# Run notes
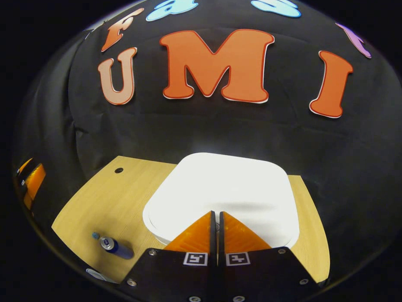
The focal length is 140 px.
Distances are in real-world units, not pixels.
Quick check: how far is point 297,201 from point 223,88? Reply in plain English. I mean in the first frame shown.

Estimated: 56.7 centimeters.

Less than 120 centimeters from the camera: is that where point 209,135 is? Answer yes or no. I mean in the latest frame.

yes

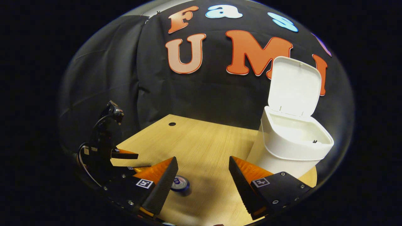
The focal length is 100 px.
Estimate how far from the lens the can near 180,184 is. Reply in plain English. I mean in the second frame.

Maybe 20.2 centimeters.

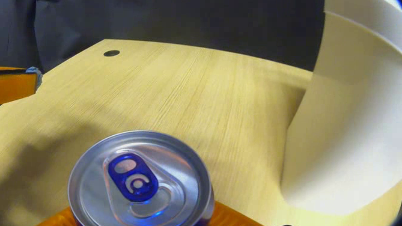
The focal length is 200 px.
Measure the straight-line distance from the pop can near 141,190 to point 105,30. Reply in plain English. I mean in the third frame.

Around 59.1 centimeters, point to point.

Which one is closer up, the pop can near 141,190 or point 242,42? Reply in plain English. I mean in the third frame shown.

The nearer one is the pop can near 141,190.

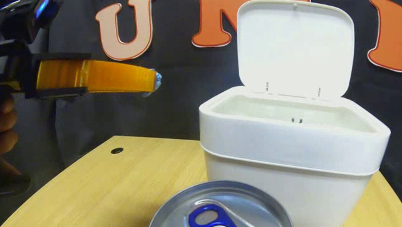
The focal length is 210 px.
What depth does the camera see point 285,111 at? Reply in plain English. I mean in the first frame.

Maybe 39.7 centimeters.

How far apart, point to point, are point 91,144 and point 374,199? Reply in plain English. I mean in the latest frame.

Somewhere around 119.6 centimeters.

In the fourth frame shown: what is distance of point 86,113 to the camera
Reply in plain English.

Around 86.3 centimeters.

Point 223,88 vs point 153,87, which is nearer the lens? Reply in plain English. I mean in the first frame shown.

Point 223,88 is closer to the camera.

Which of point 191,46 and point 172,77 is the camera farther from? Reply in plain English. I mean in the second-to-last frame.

That would be point 191,46.

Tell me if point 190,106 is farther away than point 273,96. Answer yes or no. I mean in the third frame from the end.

yes

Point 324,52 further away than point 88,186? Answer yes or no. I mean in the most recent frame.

no

